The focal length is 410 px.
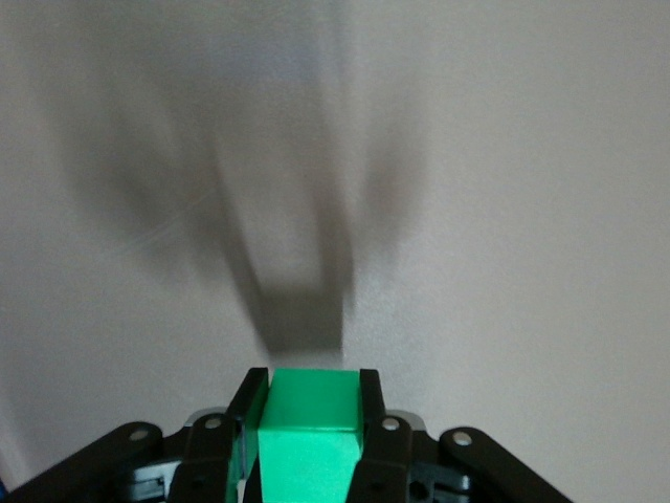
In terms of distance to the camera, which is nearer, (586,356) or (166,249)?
(166,249)

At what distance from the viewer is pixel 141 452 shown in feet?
0.34

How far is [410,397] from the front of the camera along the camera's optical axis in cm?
20.8

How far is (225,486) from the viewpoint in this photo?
8.4 centimetres

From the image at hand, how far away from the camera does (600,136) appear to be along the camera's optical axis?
15.4 centimetres

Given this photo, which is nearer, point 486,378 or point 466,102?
point 466,102

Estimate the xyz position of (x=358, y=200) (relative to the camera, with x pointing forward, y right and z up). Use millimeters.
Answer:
(163, 8, 22)

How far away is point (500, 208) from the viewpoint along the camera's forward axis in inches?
6.51

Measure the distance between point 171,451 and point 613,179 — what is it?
18.5cm

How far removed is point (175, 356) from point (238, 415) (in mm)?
82

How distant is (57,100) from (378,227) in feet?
0.42

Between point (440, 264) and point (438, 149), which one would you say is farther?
point (440, 264)

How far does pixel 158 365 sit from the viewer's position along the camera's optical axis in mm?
193

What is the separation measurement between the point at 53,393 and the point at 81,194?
0.11 m

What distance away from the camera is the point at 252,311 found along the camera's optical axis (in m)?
0.18

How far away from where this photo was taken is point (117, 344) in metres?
0.19

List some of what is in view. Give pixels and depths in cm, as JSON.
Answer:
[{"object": "green cube", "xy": [310, 431], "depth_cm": 12.6}]

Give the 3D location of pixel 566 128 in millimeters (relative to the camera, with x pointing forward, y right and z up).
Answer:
(153, 87, 48)
